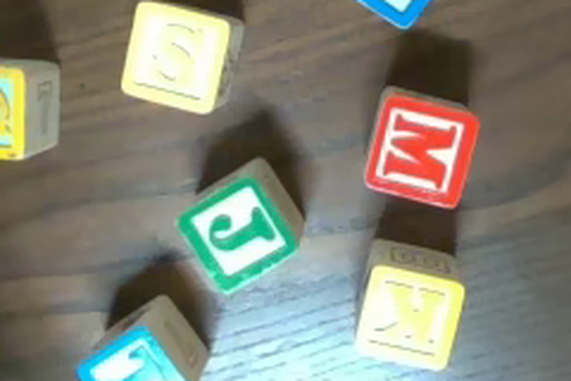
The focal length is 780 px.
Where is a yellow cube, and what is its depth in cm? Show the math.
Location: (184, 39)
Edges: (130, 46), (232, 69)
Size in the image = sqrt((232 - 130)**2 + (69 - 46)**2) = 105 px
Actual size ~ 3.3 cm
Depth = focal length * actual size / size in the image = 780 * 3.3 / 105 = 24.5 cm
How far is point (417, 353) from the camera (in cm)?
24.8
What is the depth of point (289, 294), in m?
0.281
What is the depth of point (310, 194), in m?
0.275
